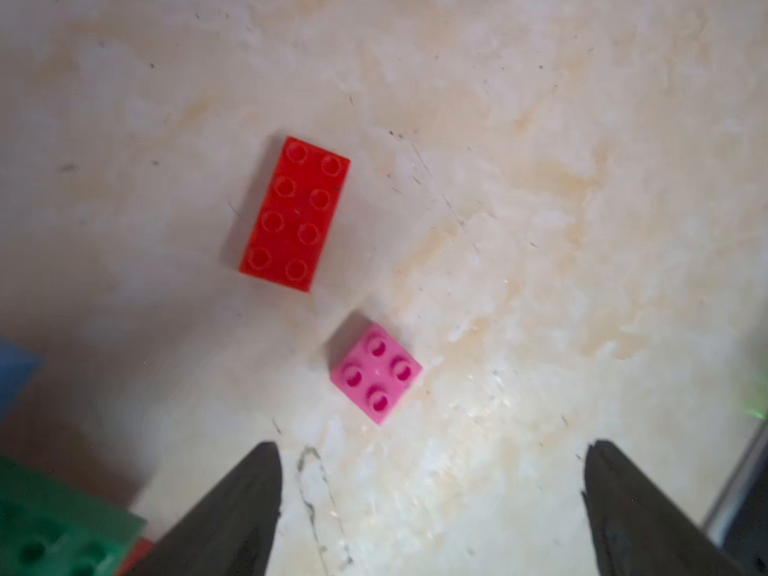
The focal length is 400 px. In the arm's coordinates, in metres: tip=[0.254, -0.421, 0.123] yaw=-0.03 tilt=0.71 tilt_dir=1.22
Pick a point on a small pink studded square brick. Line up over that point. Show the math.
Small pink studded square brick: pixel (377, 371)
Spot straight below the gripper: (381, 400)
Error right in the picture ≈ -0.001 m
Error up in the picture ≈ 0.012 m
Picture right, in the arm's axes = (cos(yaw), sin(yaw)) = (cos(-0.03), sin(-0.03)) = (1.000, -0.030)
Picture up, in the arm's axes = (-sin(yaw), cos(yaw)) = (0.030, 1.000)
Move = error right × picture right + error up × picture up = -0.001 × (1.000, -0.030) + 0.012 × (0.030, 1.000) = (-0.001, 0.012) m
Goal = tip + move = (0.254, -0.421) + (-0.001, 0.012) = (0.253, -0.409) m
Length of the move = √((-0.001)² + 0.012²) = 0.012 m
Lined up already (within 0.02 m)? 0.012 < 0.02, so yes
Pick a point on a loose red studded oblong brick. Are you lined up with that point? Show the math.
Loose red studded oblong brick: pixel (294, 214)
Spot straight below the gripper: (381, 400)
Error right in the picture ≈ -0.041 m
Error up in the picture ≈ 0.080 m
Picture right, in the arm's axes = (cos(yaw), sin(yaw)) = (cos(-0.03), sin(-0.03)) = (1.000, -0.030)
Picture up, in the arm's axes = (-sin(yaw), cos(yaw)) = (0.030, 1.000)
Move = error right × picture right + error up × picture up = -0.041 × (1.000, -0.030) + 0.080 × (0.030, 1.000) = (-0.039, 0.081) m
Goal = tip + move = (0.254, -0.421) + (-0.039, 0.081) = (0.215, -0.340) m
Length of the move = √((-0.039)² + 0.081²) = 0.090 m
Lined up (within 0.02 m)? 0.090 ≥ 0.02, so no
